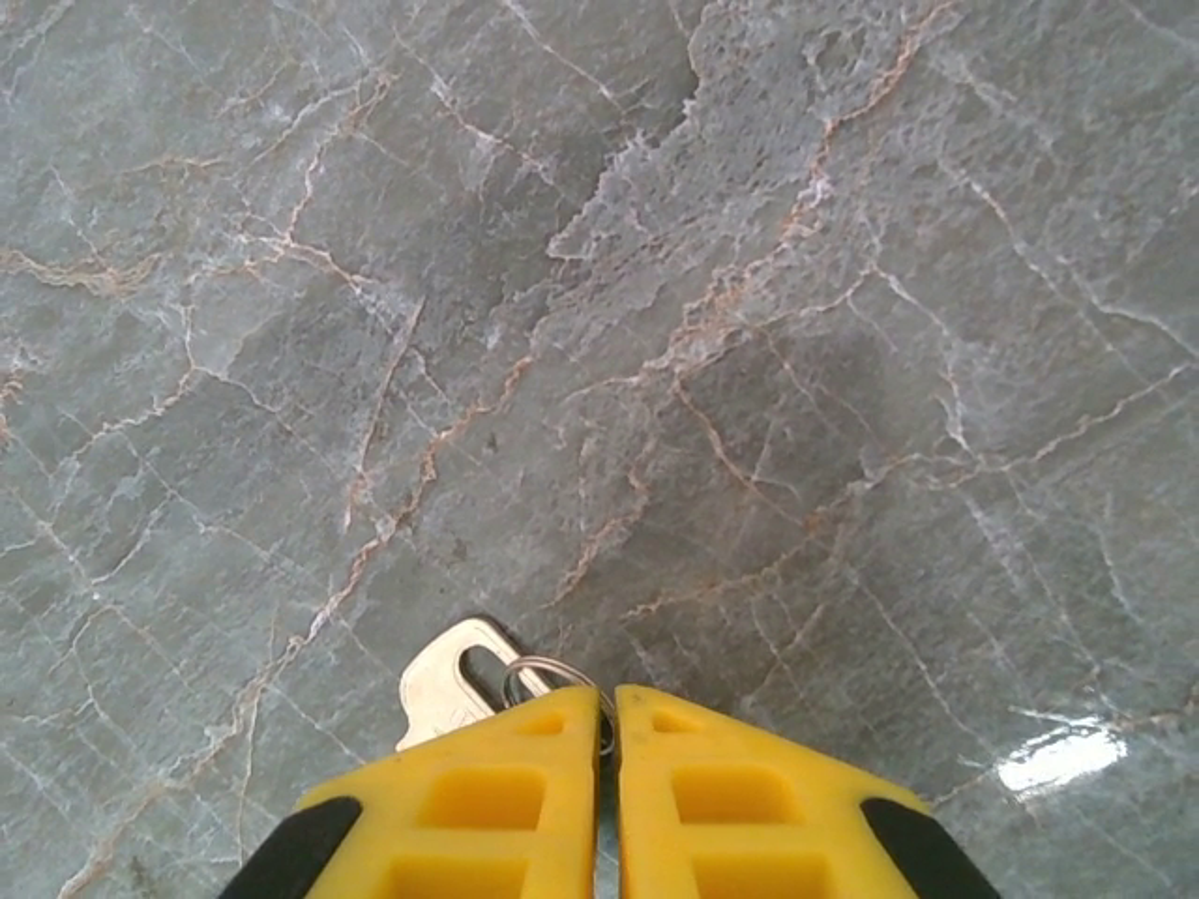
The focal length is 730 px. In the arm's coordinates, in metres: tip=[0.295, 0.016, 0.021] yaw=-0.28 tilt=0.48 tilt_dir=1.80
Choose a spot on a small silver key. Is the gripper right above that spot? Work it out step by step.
Small silver key: pixel (439, 697)
Where the gripper would land: (625, 693)
Offset right in the image ≈ -0.027 m
Offset up in the image ≈ -0.003 m
Image right, in the arm's axes = (cos(yaw), sin(yaw)) = (cos(-0.28), sin(-0.28)) = (0.961, -0.276)
Image up, in the arm's axes = (-sin(yaw), cos(yaw)) = (0.276, 0.961)
Move = offset right × image right + offset up × image up = -0.027 × (0.961, -0.276) + (-0.003) × (0.276, 0.961) = (-0.027, 0.005) m
Goal = tip + move = (0.295, 0.016) + (-0.027, 0.005) = (0.268, 0.021) m
Distance to move = √((-0.027)² + 0.005²) = 0.027 m
Lined up (within 0.02 m)? 0.027 ≥ 0.02, so no
